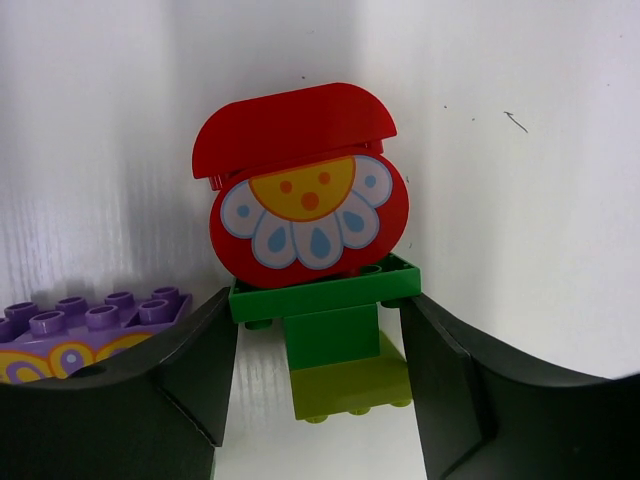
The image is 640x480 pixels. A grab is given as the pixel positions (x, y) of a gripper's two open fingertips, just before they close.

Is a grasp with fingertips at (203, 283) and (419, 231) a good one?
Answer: Yes

